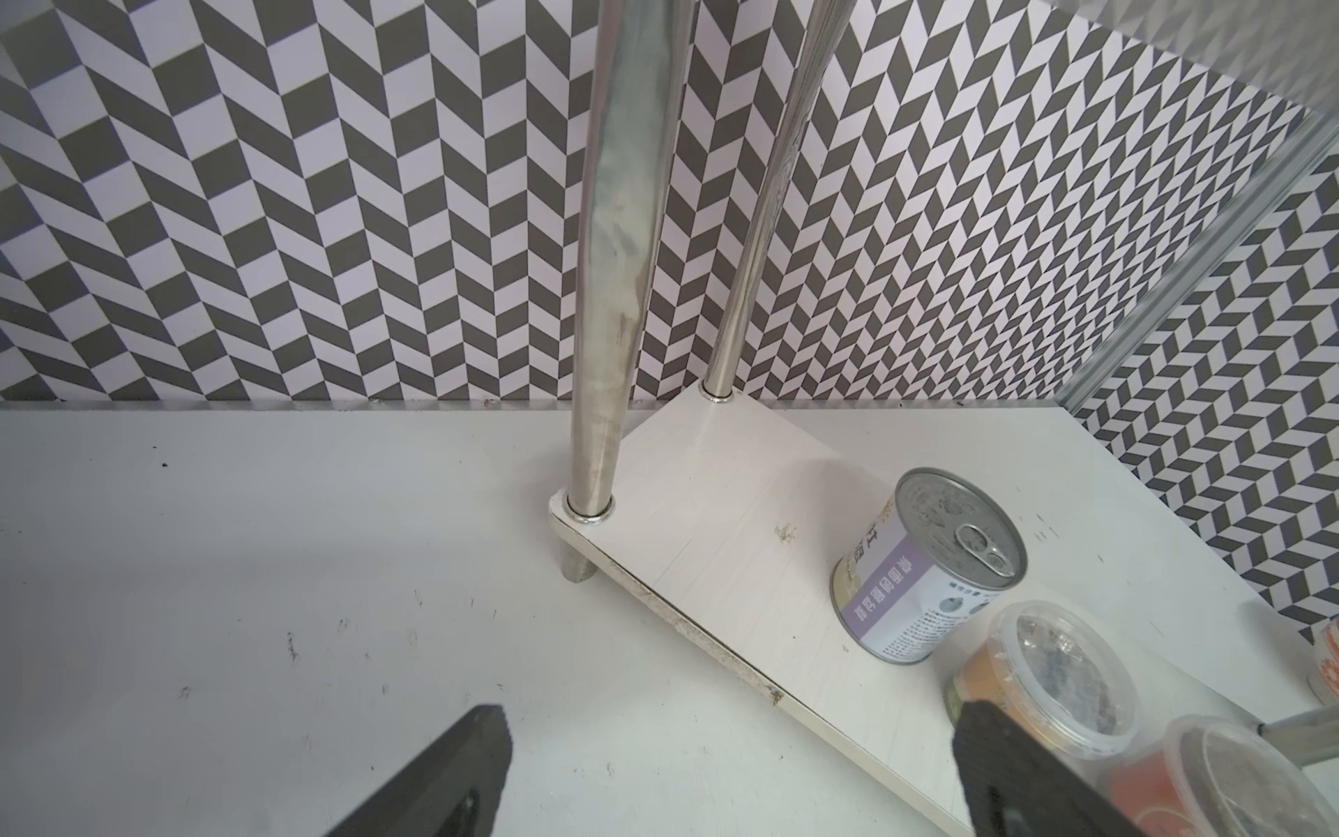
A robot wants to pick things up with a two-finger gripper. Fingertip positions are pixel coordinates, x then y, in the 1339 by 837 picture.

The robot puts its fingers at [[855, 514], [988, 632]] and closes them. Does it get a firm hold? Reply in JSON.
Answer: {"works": true}

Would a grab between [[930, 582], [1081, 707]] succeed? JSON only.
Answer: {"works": false, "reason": "finger_hits_object"}

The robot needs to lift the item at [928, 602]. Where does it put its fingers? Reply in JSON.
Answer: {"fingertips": [[870, 499], [990, 624]]}

